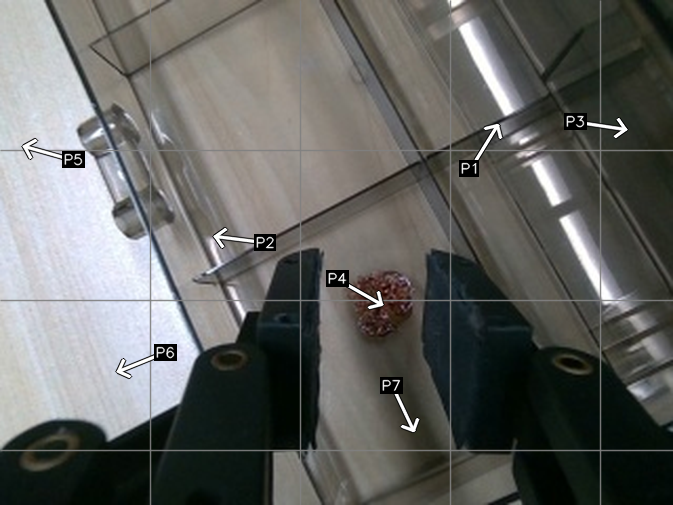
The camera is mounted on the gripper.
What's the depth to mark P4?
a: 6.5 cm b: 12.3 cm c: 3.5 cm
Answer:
b
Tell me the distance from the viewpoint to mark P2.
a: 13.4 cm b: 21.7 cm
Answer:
a
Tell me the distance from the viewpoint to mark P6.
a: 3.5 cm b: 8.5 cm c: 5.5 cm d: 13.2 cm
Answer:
d
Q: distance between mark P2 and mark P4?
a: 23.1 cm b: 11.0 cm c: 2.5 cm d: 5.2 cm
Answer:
d
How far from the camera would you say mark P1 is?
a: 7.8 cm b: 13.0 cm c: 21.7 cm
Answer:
b
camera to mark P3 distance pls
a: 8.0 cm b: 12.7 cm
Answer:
b
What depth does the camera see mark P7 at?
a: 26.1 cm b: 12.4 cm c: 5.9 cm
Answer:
b
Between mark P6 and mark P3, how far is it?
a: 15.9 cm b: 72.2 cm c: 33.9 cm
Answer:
a
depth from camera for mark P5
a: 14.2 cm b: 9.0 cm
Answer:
a
